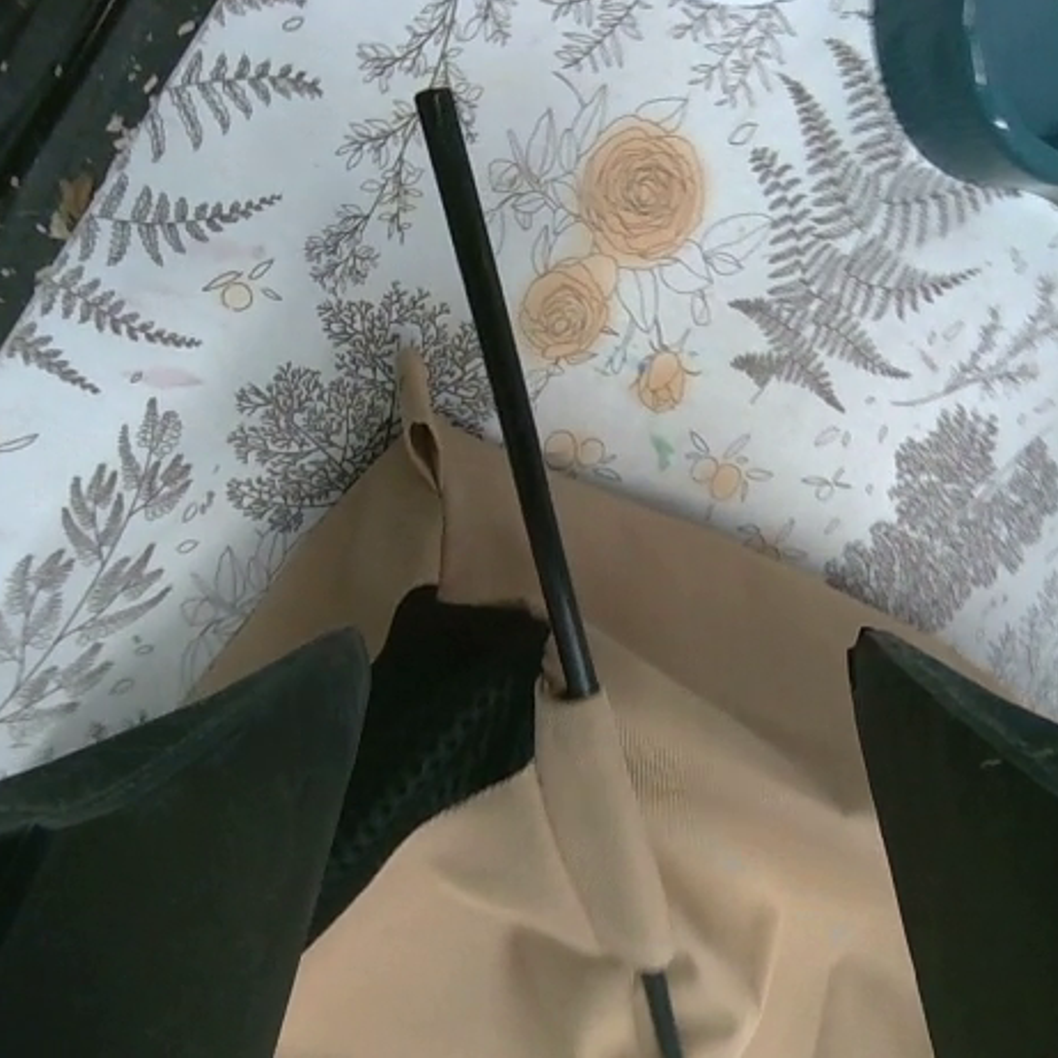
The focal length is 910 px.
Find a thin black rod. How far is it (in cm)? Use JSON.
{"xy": [437, 104], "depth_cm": 13.0}
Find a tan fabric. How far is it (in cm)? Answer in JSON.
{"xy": [499, 942], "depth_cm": 22.9}
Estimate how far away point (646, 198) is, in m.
0.263
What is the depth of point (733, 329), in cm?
28.8
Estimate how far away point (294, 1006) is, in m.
0.231
